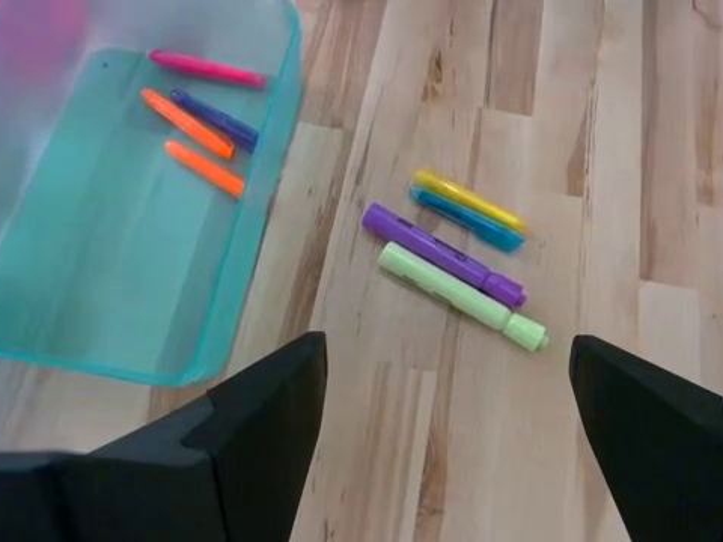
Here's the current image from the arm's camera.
Swiping the green marker at 523,330 toward the gripper: left or right, from the camera's view?
left
Which way does the green marker at 523,330 slide in the picture if it's pulled toward the purple marker at 392,228, left or right?
left
